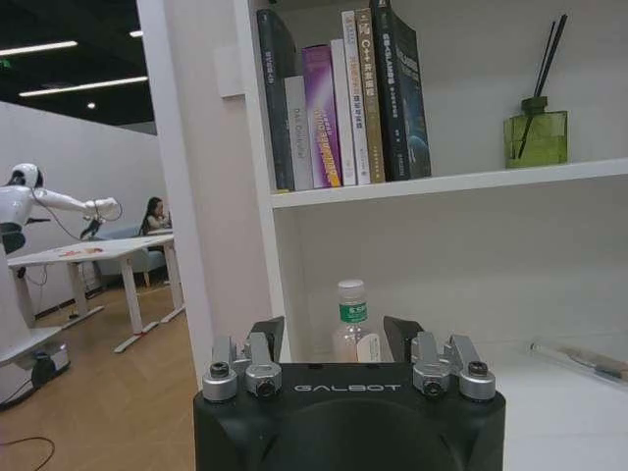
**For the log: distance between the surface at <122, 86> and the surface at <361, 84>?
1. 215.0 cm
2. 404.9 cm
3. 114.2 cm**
2

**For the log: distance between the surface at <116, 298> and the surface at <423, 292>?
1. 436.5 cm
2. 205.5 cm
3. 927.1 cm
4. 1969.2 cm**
1

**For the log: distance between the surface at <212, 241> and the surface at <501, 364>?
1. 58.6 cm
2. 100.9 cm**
1

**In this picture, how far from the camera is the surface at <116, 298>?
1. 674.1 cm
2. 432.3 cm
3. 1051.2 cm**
2

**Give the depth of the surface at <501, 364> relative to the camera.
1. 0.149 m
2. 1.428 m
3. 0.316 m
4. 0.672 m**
4

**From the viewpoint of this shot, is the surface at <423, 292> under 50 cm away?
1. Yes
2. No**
2

